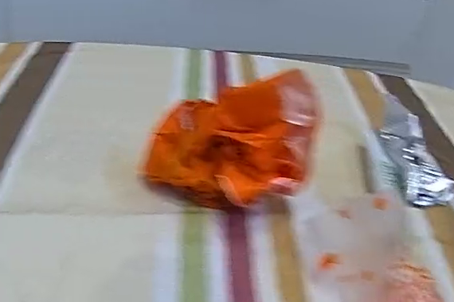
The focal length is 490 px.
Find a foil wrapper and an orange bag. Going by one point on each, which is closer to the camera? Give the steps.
Foil wrapper: at (417, 176), depth ≈ 26.7 cm
Orange bag: at (240, 147), depth ≈ 21.3 cm
Comparison: 21.3 < 26.7
Closer to the camera: orange bag
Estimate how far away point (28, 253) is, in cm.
20.0
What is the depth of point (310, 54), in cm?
67.3
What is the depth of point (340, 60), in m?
0.690
